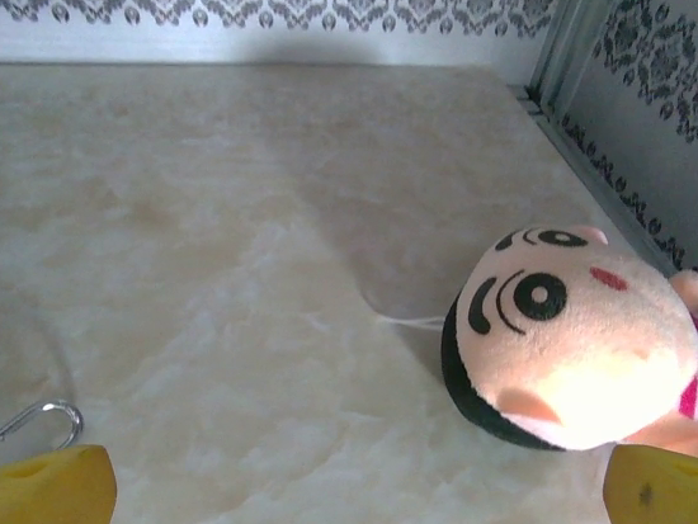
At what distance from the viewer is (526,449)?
0.796 ft

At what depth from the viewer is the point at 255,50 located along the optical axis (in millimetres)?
498

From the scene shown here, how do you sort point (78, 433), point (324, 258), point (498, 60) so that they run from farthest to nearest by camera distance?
point (498, 60) → point (324, 258) → point (78, 433)

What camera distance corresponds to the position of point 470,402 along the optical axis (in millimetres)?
214

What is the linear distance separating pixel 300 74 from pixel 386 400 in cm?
35.8

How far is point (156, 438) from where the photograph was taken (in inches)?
9.15

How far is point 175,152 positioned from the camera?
1.282ft

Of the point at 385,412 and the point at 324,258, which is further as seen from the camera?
the point at 324,258

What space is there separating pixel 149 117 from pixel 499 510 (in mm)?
387

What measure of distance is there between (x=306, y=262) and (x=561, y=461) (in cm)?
18.4

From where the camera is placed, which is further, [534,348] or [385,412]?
[385,412]

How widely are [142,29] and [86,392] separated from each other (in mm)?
362

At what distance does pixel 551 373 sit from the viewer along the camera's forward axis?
187mm

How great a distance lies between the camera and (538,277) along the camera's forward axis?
0.20 m

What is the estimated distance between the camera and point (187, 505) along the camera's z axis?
0.698 feet

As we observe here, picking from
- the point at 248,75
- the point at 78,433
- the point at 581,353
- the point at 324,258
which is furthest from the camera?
the point at 248,75

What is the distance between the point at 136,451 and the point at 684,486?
0.728 feet

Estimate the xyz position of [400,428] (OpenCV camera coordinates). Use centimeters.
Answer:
(2.6, 8.3, 24.6)

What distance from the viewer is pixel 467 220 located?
365mm

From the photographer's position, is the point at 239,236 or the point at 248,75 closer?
the point at 239,236

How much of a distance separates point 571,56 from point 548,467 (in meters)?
0.45

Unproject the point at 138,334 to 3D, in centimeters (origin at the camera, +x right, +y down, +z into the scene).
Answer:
(-11.4, 4.0, 27.2)

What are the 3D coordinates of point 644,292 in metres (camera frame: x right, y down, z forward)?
(0.122, 0.013, 0.202)
